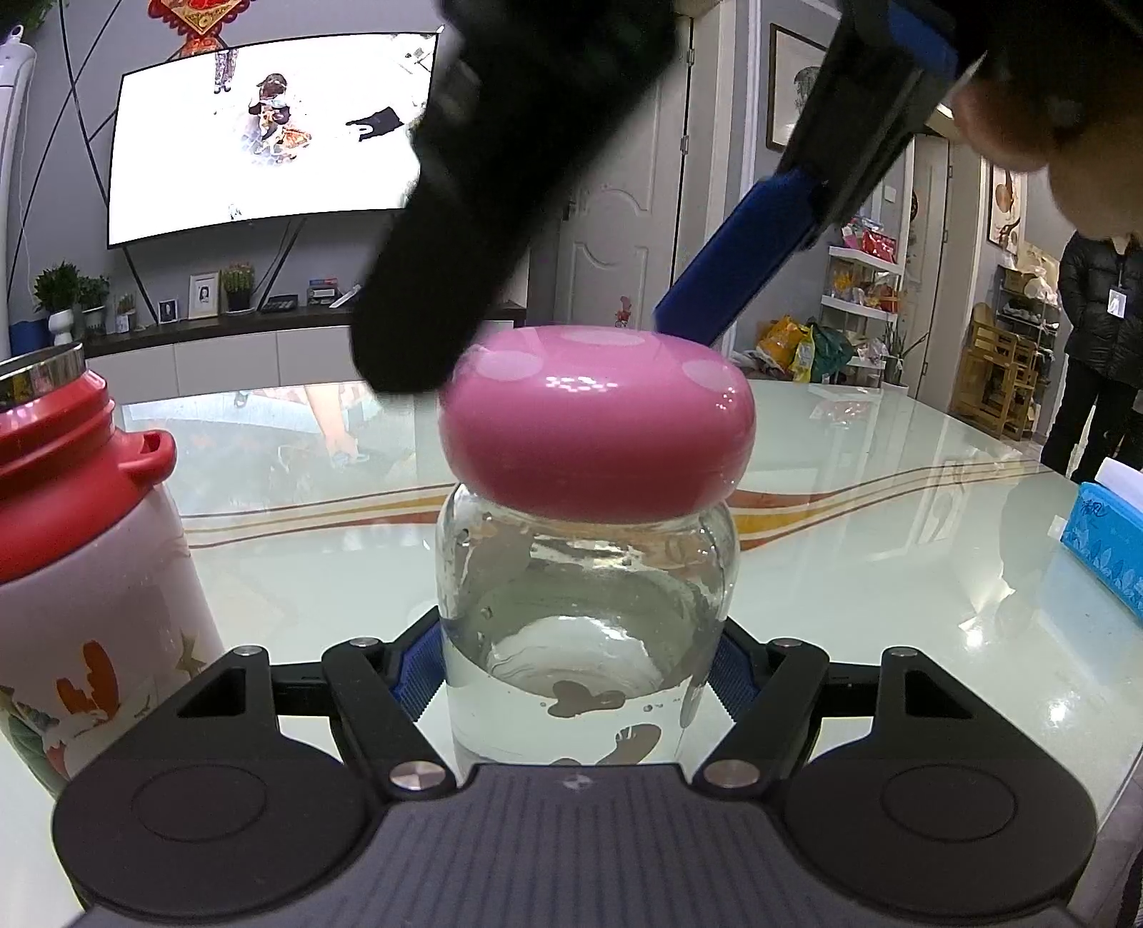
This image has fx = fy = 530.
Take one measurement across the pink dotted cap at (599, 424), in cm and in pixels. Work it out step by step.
Actual size ≈ 4.8 cm
Edge pixels: (441, 412), (753, 436)
Size in pixels = √((753 - 441)² + (436 - 412)²) = 313 px
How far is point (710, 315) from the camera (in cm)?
11.4
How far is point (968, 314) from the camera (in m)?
2.455
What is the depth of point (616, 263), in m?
2.381
